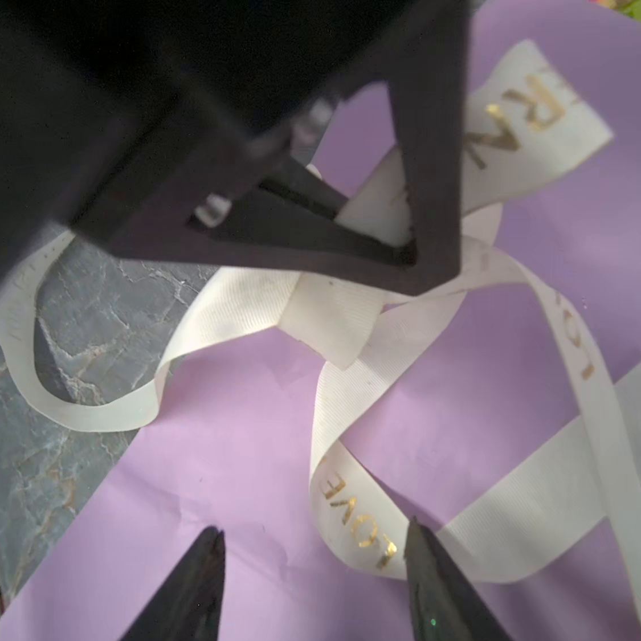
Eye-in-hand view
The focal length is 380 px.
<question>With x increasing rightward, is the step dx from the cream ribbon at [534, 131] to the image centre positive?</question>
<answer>No.</answer>
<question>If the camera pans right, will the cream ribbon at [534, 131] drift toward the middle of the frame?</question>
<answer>Yes.</answer>
